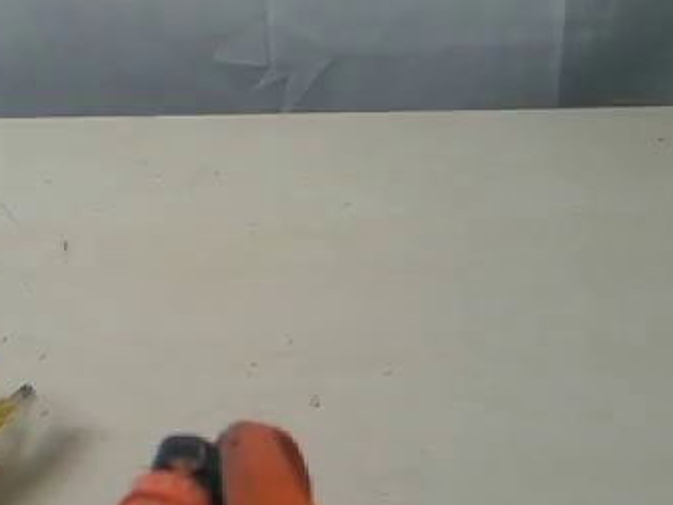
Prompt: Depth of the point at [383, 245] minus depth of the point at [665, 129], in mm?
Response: -144mm

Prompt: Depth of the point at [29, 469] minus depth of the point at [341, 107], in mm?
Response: -389mm

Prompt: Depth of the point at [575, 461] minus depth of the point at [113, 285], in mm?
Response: -91mm

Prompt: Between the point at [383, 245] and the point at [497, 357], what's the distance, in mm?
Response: 107mm

